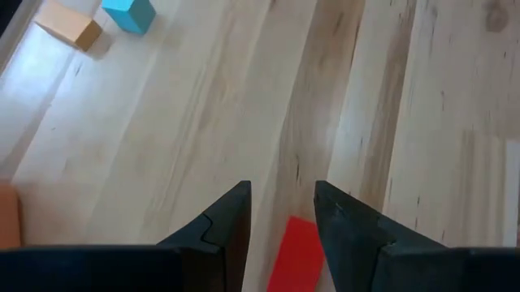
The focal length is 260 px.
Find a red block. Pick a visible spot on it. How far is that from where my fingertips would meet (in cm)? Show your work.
Where the fingertips would meet: at (286, 194), depth ≈ 11.0 cm
Red block: at (297, 253), depth ≈ 18.3 cm
Ahead = object depth − fingertip depth = 18.3 − 11.0 = 7.3 cm
Right of the fingertips ≈ 1.5 cm
Down from the fingertips ≈ 5.4 cm
Total distance = √(ahead² + right² + down²) = √(7.3² + 1.5² + 5.4²) = 9.2 cm
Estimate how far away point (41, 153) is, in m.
0.24
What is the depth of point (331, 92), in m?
0.22
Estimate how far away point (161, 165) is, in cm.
22.5
